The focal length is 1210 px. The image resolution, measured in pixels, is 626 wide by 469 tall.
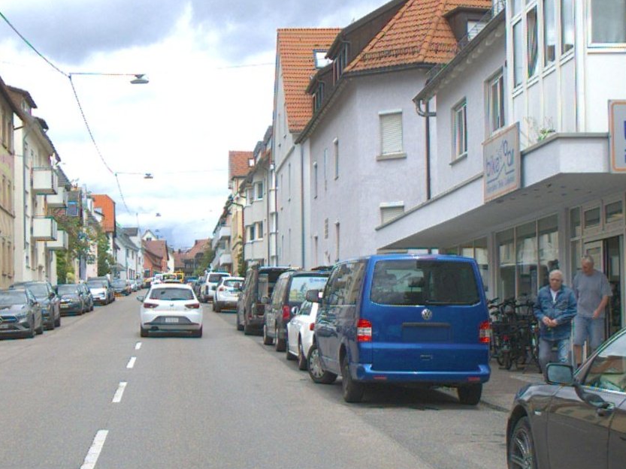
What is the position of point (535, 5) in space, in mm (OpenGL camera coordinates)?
(3580, 3535, -20259)

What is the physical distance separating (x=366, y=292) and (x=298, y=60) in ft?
163

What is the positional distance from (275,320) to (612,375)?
2241 centimetres

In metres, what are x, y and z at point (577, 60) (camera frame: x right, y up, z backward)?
(3.82, 2.41, -18.17)

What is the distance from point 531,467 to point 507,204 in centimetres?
1302

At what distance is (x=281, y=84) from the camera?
219 ft

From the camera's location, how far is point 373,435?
12586mm

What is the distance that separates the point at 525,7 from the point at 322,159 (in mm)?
30243

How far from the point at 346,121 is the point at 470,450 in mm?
33219

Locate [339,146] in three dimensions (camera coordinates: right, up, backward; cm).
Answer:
(96, 314, -4603)

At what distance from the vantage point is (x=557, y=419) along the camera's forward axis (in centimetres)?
791

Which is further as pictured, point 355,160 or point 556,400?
point 355,160

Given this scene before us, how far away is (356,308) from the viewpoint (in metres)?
16.1

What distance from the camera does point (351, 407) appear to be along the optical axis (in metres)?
15.6

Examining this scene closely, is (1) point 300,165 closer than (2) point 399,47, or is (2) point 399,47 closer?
(2) point 399,47

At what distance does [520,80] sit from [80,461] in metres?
13.1

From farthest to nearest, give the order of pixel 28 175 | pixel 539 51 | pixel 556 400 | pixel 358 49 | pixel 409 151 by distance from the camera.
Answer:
pixel 28 175 → pixel 358 49 → pixel 409 151 → pixel 539 51 → pixel 556 400

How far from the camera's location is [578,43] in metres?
18.0

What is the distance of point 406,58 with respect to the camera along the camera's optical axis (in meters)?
40.9

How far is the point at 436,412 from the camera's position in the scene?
50.2ft

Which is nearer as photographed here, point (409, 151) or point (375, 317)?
point (375, 317)

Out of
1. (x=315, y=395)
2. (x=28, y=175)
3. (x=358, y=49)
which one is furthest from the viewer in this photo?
(x=28, y=175)

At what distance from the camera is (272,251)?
79997 mm
